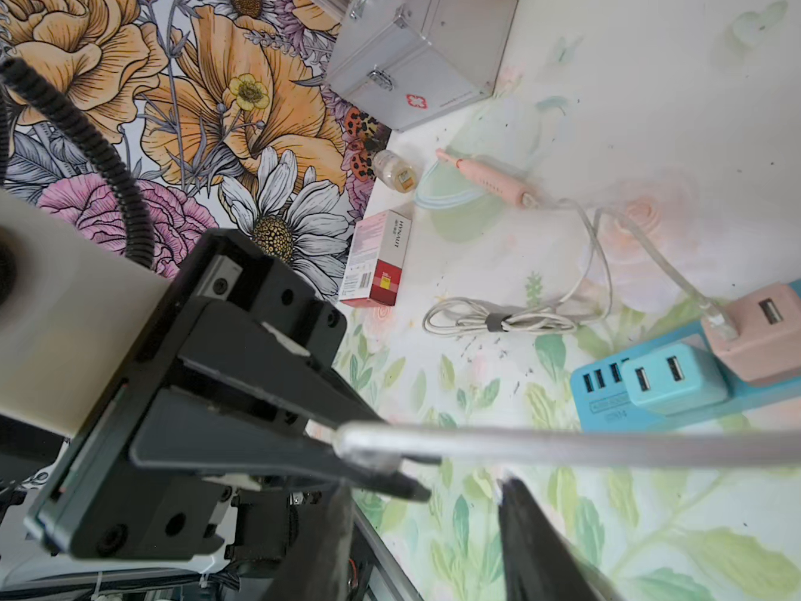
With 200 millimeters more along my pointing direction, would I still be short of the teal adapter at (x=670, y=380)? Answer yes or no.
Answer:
No.
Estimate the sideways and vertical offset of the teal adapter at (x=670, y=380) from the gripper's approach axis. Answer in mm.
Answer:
right by 132; down by 61
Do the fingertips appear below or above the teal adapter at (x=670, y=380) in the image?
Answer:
Below.
